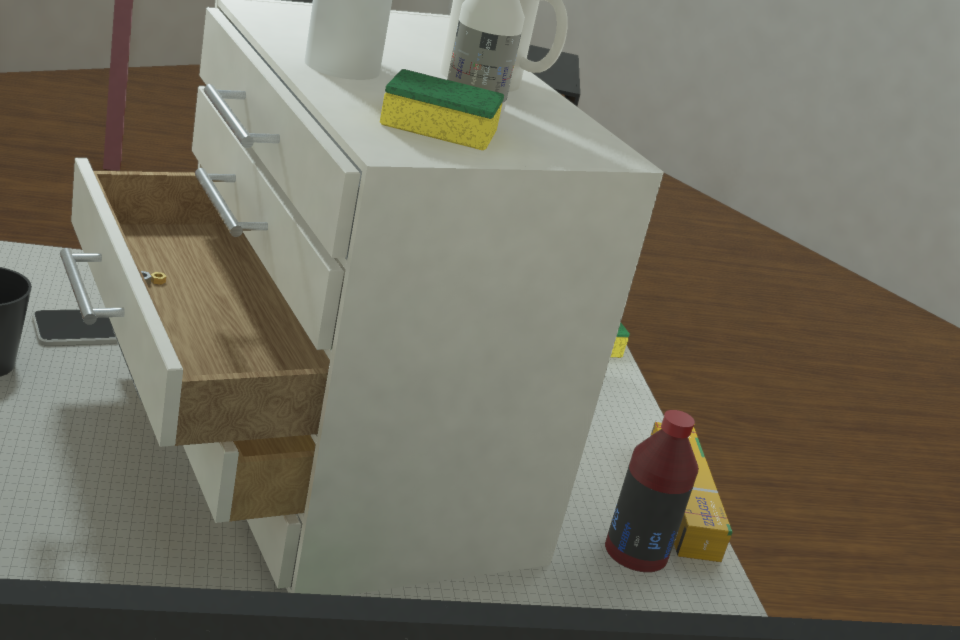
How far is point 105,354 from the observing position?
4.609ft

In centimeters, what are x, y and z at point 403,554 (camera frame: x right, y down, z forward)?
(-7.0, 21.4, 113.5)

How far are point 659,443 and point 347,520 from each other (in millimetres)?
318

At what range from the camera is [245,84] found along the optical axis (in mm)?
1136

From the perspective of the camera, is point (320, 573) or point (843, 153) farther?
point (843, 153)

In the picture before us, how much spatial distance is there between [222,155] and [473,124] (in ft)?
1.076

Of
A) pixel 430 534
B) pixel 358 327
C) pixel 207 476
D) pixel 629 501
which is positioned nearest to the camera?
pixel 358 327

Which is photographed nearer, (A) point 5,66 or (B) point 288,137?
(B) point 288,137

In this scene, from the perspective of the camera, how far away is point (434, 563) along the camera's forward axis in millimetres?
1158

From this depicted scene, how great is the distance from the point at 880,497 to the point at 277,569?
6.740 ft

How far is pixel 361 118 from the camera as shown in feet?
3.315

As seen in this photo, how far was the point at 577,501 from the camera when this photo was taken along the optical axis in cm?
133.7

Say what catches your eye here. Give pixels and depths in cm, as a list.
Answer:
- sponge [441,109]: 99.0 cm

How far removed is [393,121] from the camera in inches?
39.42

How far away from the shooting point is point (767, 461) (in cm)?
287.5

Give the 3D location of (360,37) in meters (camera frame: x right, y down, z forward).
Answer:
(-0.104, -0.245, 1.080)

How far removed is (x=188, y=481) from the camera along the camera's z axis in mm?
1230

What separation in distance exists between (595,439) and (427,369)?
1.527ft
